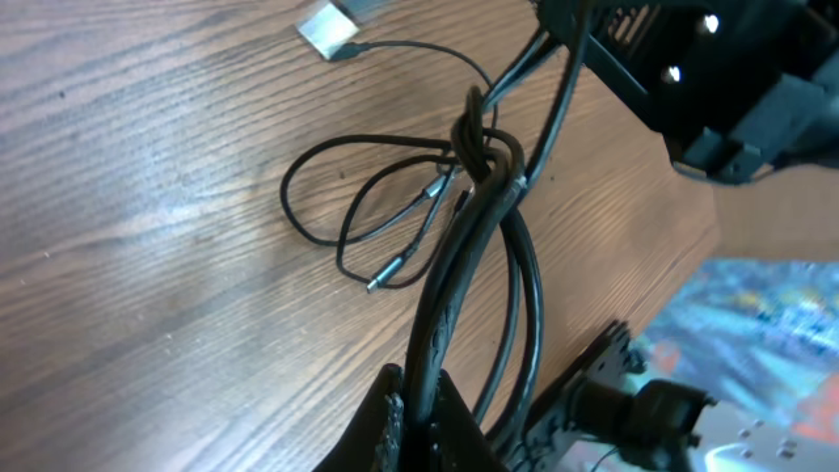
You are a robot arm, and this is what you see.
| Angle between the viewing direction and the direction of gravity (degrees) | 35 |
